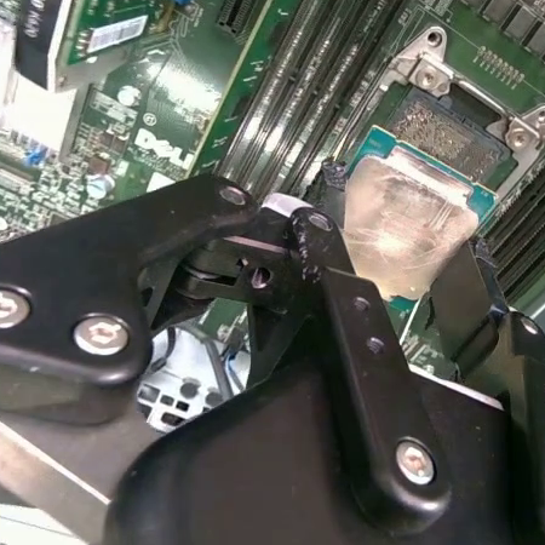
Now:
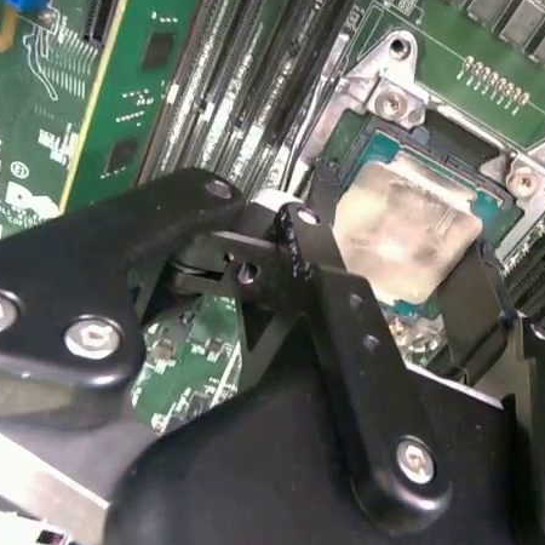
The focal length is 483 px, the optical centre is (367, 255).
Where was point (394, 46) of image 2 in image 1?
[430, 37]
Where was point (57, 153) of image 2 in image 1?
[179, 107]
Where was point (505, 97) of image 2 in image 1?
[507, 76]
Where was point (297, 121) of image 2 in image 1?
[359, 89]
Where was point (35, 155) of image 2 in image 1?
[163, 108]
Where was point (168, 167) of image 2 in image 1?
[262, 120]
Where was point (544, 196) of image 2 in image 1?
[533, 151]
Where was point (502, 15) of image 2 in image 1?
[506, 18]
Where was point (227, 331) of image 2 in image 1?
hidden
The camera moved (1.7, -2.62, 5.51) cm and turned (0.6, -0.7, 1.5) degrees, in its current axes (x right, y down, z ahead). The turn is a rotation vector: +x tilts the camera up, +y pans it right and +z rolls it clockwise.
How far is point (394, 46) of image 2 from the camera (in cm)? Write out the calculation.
Same point in image 1: (430, 37)
Lens distortion: small
Corrected for the turn = (430, 37) rotated by (-0.6, 0.7, -1.5) degrees = (430, 41)
Shift in x = 430 - 394 = 36 px
Pixels from centre = 430 - 367 = 63 px
Depth = (focal length · move right - pixels from centre · move ahead) / shift = (483 · 1.7 - 63 · 5.51) / 36 = (821.1 - 347.13) / 36 = 473.97 / 36 = 13.2 cm
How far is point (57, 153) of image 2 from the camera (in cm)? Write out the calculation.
Same point in image 1: (179, 107)
Lens distortion: small
Corrected for the turn = (179, 107) rotated by (-0.6, 0.7, -1.5) degrees = (183, 118)
Shift in x = 183 - 57 = 126 px
Pixels from centre = 183 - 367 = -184 px
Depth = (focal length · move right - pixels from centre · move ahead) / shift = (483 · 1.7 - (-184) · 5.51) / 126 = (821.1 - (-1013.84)) / 126 = 1834.94 / 126 = 14.6 cm
